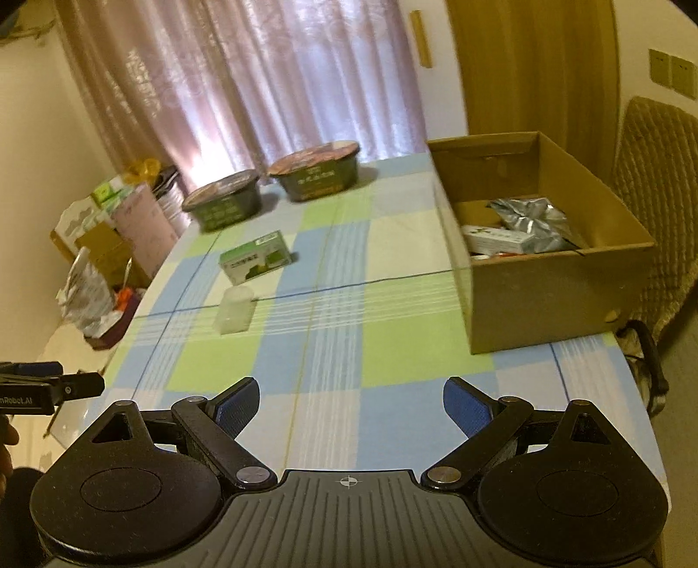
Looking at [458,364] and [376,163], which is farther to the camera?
[376,163]

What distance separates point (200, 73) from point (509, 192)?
5.068 feet

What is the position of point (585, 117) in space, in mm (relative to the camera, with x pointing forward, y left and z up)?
(622, -660, 516)

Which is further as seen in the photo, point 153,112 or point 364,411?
point 153,112

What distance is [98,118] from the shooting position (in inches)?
51.55

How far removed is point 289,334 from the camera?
0.44 meters

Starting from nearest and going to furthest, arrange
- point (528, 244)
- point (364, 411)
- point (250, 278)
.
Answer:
point (364, 411) → point (528, 244) → point (250, 278)

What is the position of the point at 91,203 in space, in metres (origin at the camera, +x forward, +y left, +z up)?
(1.254, 1.354, 0.519)

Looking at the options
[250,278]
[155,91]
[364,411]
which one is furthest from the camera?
[155,91]

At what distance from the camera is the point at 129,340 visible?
52.9 centimetres

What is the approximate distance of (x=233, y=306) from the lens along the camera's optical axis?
51.6cm

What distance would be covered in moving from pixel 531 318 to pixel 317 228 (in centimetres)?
43.7

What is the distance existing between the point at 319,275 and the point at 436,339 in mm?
225

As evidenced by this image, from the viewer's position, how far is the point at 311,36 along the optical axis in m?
1.14

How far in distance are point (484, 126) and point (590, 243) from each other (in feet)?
1.64

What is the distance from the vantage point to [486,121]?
68.7 cm

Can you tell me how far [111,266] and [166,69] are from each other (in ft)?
3.46

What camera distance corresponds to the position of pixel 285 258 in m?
0.55

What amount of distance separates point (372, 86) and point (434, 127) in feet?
1.38

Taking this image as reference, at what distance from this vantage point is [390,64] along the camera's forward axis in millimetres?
1231

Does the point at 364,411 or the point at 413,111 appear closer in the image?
the point at 364,411

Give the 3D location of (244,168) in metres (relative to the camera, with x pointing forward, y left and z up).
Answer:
(1.586, 0.563, 0.716)

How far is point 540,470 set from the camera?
0.171 ft
